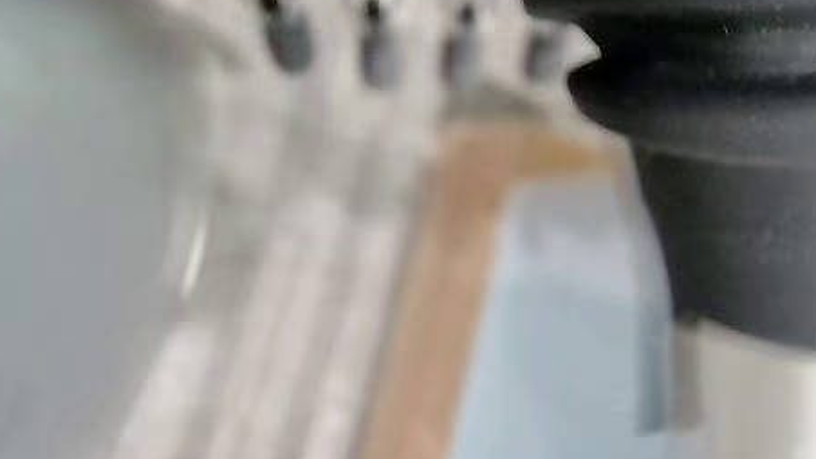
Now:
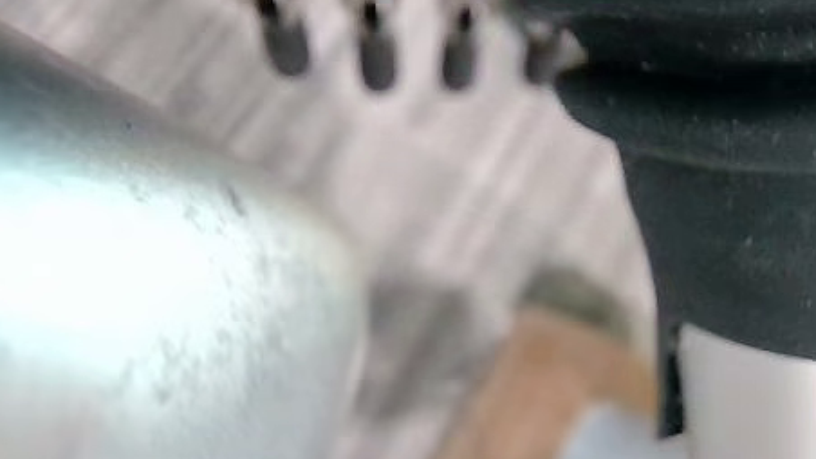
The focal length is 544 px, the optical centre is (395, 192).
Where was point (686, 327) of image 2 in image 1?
on the gripper
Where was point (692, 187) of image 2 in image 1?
on the gripper
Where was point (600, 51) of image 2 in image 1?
on the gripper
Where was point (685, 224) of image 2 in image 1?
on the gripper
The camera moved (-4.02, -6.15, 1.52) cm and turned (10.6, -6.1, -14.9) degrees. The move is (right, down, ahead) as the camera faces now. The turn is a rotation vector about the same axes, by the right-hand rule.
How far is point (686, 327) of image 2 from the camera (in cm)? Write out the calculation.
In image 1: it moves with the camera, so can't triangulate
Depth by eye ≈ 8.9 cm
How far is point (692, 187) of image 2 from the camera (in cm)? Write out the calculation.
In image 1: it moves with the camera, so can't triangulate
Depth by eye ≈ 7.1 cm
